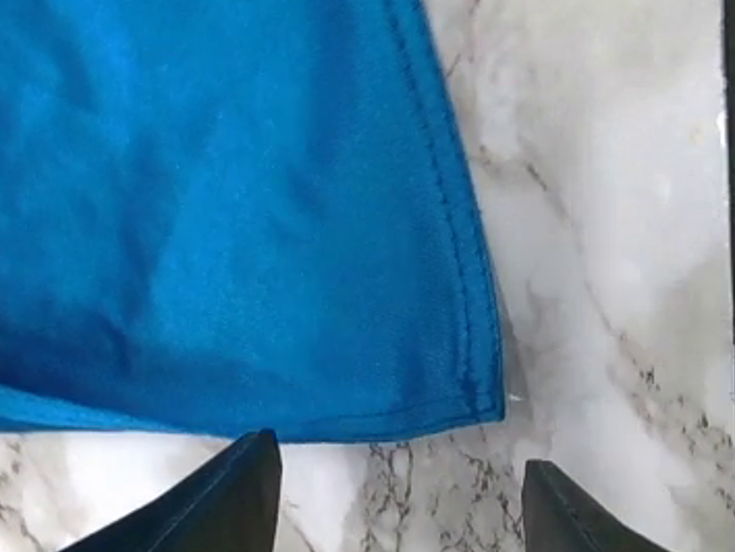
[request] How far must you still advance to be level with the cloth at pixel x=111, y=158?
[reply] 59 millimeters
[request] Should you shift left or right to be lined up with the cloth at pixel x=111, y=158?
[reply] left
